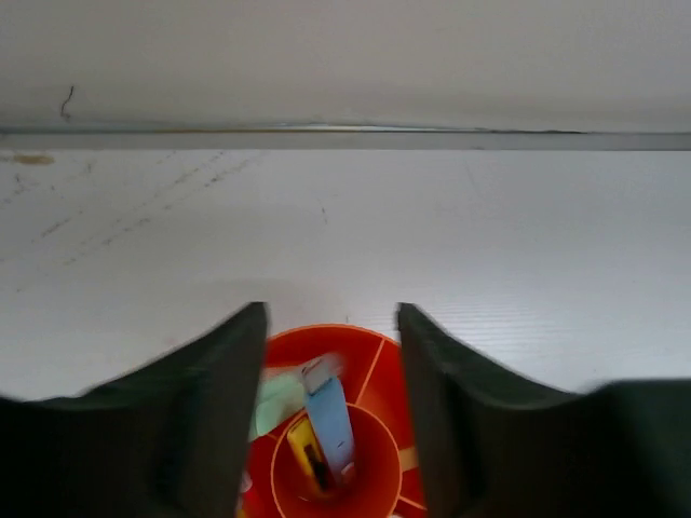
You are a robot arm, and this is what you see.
Identify whichever of the blue pen at pixel (329, 416) and the point at (360, 303) lies farther from the camera. Reply in plain English.
Answer: The point at (360, 303) is further away.
Identify whichever of the pale green pen at pixel (278, 397) and the point at (197, 345) lies farther from the camera. Reply in plain English.
Answer: The pale green pen at pixel (278, 397) is further away.
Identify whichever of the point at (506, 208) and the point at (286, 490) lies farther from the camera. Reply in plain English.
Answer: The point at (506, 208) is further away.
Identify whichever of the point at (490, 118) and the point at (204, 490) lies farther from the camera. Reply in plain English.
Answer: The point at (490, 118) is further away.
Let me know the depth of the point at (180, 248). Reply in plain English.
Answer: Somewhere near 33.7 cm.
